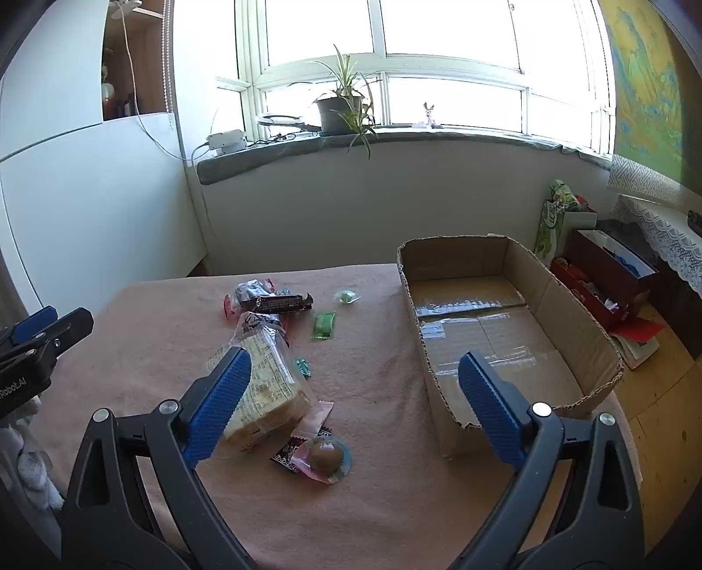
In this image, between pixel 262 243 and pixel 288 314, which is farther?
pixel 262 243

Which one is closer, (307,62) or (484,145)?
(484,145)

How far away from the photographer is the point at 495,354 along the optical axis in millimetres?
242

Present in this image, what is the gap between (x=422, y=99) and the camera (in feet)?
3.95

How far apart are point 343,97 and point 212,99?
0.61 m

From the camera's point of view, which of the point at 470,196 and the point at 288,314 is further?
the point at 470,196

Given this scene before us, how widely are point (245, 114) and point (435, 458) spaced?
5.287ft

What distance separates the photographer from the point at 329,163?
0.71 m

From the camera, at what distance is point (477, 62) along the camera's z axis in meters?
1.04

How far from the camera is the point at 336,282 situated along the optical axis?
15.58 inches

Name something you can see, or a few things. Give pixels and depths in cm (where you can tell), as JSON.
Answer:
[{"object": "clear wrapper", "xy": [327, 456]}, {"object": "open cardboard box", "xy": [571, 325], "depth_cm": 20.7}, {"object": "potted plant", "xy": [340, 110]}, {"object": "pink packet", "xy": [317, 417], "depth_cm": 20.6}]

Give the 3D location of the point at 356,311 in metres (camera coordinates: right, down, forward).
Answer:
(0.005, 0.043, 0.335)

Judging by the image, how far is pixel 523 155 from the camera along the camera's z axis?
66.1 centimetres

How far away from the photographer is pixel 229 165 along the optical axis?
70.9 centimetres

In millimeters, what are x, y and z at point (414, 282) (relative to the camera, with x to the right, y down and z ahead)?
(85, 7, 366)

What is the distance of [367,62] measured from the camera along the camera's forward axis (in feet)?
3.62

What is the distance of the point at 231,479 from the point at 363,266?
0.34m

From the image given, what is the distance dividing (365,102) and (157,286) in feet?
2.26
